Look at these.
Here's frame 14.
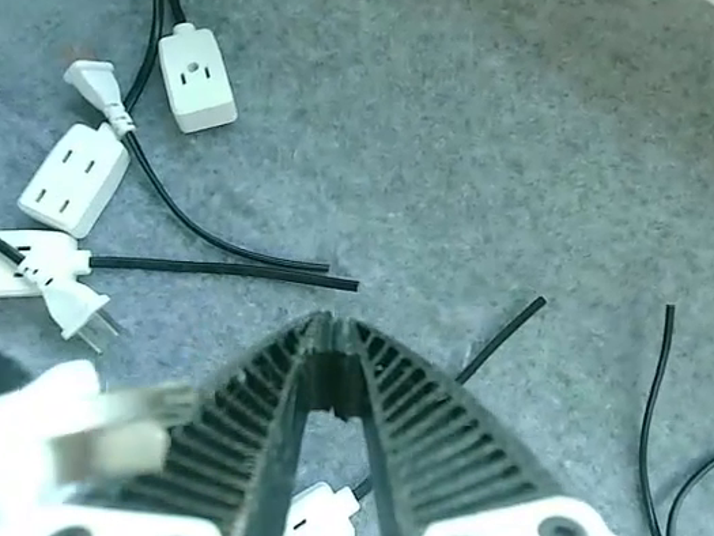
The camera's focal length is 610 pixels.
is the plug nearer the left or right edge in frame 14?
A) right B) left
B
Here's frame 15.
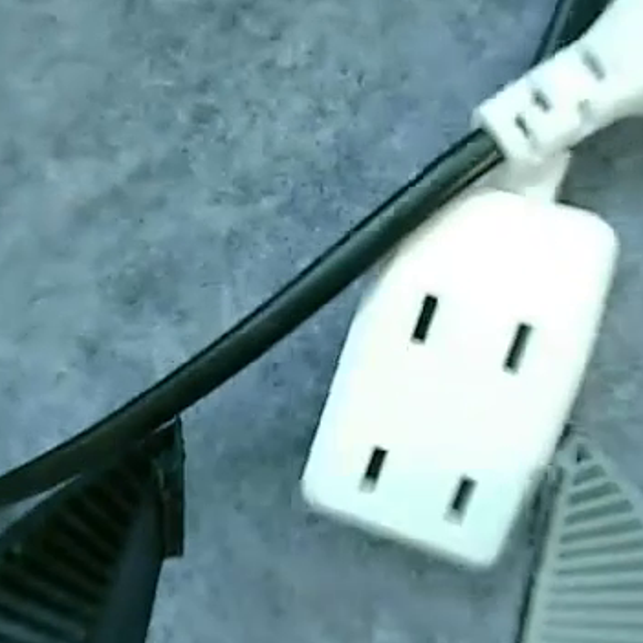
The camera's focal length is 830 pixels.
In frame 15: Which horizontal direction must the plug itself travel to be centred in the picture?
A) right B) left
B
